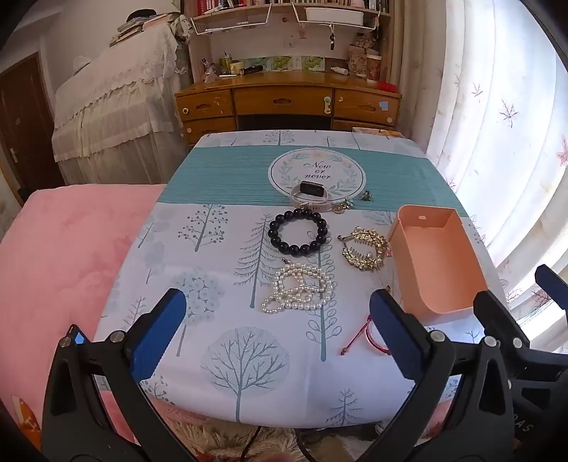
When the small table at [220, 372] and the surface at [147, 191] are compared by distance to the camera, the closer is the small table at [220, 372].
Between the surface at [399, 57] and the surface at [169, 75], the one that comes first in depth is the surface at [399, 57].
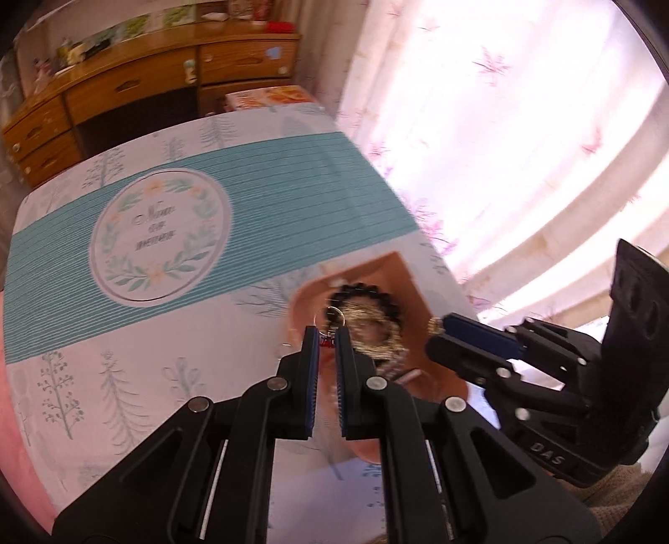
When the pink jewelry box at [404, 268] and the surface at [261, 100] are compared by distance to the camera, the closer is the pink jewelry box at [404, 268].
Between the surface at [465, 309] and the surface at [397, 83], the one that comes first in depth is the surface at [465, 309].
